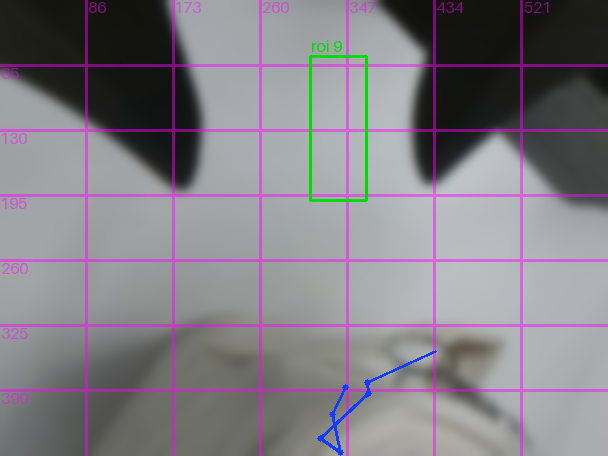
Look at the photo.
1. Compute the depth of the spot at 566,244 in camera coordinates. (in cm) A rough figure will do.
36
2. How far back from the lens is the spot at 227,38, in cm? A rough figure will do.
24
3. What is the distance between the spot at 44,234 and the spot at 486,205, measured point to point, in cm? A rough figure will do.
27
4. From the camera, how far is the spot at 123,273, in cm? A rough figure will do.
21
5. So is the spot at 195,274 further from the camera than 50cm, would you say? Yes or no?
no
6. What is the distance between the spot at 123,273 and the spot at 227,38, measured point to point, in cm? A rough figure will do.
13
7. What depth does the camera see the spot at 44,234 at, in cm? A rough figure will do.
20
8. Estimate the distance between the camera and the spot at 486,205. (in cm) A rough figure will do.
32
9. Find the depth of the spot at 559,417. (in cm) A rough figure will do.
35
